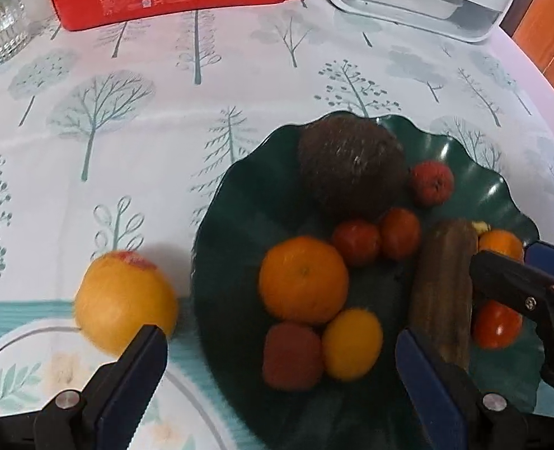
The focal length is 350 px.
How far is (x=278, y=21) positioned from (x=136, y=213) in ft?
0.880

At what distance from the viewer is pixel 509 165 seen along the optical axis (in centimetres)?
27.2

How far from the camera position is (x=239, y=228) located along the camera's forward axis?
0.628 ft

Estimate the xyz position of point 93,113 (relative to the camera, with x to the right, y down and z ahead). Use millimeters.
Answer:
(-154, -95, 250)

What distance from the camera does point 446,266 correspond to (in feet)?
0.558

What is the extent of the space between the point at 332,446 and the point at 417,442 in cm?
5.0

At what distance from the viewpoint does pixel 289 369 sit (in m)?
0.145

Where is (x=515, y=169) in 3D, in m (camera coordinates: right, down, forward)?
(0.229, -0.056, 0.271)

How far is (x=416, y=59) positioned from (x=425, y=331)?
0.307 meters

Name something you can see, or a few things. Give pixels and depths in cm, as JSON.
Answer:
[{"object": "table", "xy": [223, 74], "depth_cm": 28.3}]

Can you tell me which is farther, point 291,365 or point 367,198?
point 367,198

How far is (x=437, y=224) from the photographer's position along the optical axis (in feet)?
0.648

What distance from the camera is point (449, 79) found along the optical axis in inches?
12.69

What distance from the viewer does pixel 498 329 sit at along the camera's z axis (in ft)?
0.546

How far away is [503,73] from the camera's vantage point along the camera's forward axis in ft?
1.179

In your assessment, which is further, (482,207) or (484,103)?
(484,103)

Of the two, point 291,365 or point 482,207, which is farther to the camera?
point 482,207

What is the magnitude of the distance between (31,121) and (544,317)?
1.214 ft
